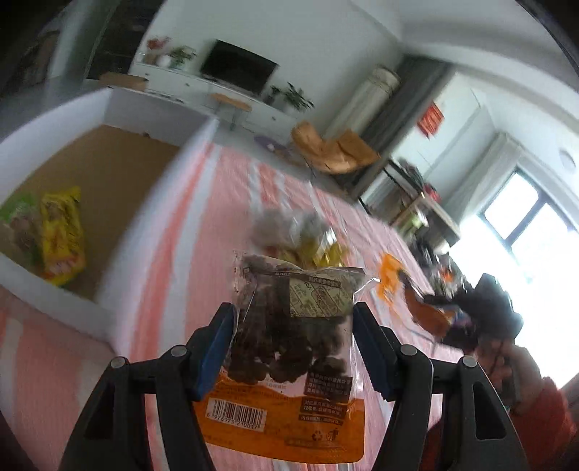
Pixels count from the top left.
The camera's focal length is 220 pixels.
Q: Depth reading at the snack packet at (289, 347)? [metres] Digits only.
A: 0.1
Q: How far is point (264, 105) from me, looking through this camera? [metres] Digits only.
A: 2.2
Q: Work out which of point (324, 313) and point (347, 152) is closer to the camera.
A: point (324, 313)
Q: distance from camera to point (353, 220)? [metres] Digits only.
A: 0.7
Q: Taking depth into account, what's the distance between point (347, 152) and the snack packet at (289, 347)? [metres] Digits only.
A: 2.4
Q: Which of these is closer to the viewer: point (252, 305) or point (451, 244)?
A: point (252, 305)
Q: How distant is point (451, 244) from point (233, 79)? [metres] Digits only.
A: 3.7
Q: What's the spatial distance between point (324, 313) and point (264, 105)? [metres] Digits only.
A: 2.7
